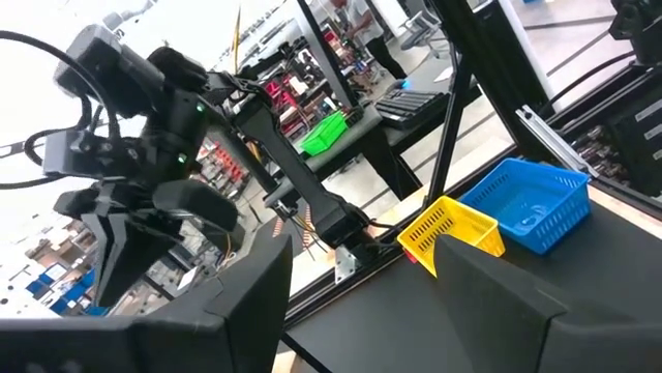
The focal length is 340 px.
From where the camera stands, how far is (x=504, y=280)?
7.2 cm

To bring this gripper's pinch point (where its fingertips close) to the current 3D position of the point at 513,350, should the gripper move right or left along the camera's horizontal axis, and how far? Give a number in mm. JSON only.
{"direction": "right", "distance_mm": 26}

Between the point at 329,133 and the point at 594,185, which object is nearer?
the point at 594,185

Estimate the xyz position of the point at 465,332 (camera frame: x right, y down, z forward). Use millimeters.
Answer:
(34, 37, 86)

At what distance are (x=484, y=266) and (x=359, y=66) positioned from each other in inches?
175.15

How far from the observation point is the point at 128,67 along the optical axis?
0.287 m

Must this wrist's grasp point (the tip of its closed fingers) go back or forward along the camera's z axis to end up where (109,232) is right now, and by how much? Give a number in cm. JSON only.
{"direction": "forward", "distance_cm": 16.3}

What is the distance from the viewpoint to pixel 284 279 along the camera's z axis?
0.093 meters

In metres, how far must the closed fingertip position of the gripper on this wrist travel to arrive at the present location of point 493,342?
0.046

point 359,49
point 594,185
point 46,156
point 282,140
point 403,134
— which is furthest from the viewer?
point 359,49

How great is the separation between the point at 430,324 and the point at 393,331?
0.063m

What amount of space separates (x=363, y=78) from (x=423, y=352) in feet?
13.691

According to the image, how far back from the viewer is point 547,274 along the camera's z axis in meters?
0.404

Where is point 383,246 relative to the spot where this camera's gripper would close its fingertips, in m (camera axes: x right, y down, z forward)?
(0.087, 0.092, 0.550)

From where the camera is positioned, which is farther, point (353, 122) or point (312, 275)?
point (353, 122)

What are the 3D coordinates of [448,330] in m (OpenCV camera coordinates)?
(0.151, 0.185, 0.439)

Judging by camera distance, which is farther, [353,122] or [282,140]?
[353,122]

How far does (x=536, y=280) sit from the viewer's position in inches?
2.86

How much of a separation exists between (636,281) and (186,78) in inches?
19.99

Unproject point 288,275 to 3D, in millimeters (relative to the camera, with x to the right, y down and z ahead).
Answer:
(-13, 24, 96)

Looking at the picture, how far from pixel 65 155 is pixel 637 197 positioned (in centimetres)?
58.3

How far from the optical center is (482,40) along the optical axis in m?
0.491

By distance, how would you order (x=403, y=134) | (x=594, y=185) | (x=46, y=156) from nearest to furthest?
(x=46, y=156) → (x=594, y=185) → (x=403, y=134)

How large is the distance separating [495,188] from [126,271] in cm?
52.0

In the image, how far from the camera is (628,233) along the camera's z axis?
1.223 ft

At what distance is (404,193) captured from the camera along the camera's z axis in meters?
1.085

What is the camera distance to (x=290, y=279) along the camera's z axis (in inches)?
3.94
